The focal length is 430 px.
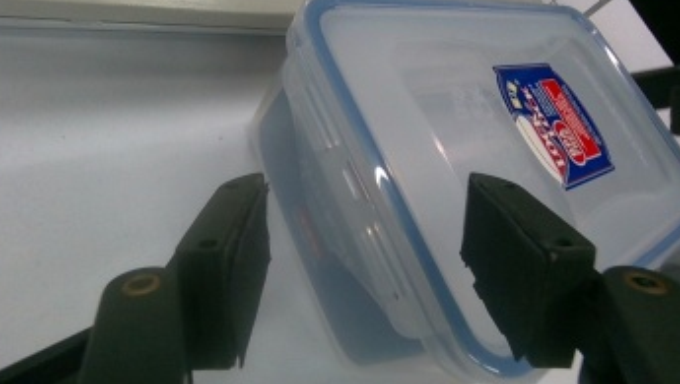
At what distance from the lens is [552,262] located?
2.74 inches

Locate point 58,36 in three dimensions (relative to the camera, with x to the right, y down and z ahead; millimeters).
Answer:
(-104, -57, 151)

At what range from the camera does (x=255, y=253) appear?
0.09 metres

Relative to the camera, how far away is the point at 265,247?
0.317 ft

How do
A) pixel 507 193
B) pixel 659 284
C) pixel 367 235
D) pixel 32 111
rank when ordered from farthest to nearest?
1. pixel 32 111
2. pixel 367 235
3. pixel 507 193
4. pixel 659 284

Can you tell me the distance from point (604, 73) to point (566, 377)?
0.15 metres

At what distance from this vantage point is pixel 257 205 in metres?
0.09

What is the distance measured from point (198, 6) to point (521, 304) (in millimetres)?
164

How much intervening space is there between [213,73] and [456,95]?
0.10 m

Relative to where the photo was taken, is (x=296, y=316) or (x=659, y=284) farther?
(x=296, y=316)

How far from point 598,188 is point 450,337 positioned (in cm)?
9.9

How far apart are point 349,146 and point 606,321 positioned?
2.76 inches

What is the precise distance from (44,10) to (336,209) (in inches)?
4.88

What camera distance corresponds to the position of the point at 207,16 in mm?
176

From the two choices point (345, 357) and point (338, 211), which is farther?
point (345, 357)

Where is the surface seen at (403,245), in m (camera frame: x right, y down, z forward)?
(0.016, 0.013, 0.109)

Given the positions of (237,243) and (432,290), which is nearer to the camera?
(237,243)

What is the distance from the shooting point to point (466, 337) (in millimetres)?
106

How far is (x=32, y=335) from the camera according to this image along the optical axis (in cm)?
11.6

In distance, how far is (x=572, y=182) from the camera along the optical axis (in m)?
0.15

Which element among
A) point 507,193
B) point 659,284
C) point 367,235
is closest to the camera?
point 659,284

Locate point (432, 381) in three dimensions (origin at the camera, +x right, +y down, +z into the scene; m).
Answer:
(0.037, 0.075, 0.173)

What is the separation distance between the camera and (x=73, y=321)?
0.12 meters
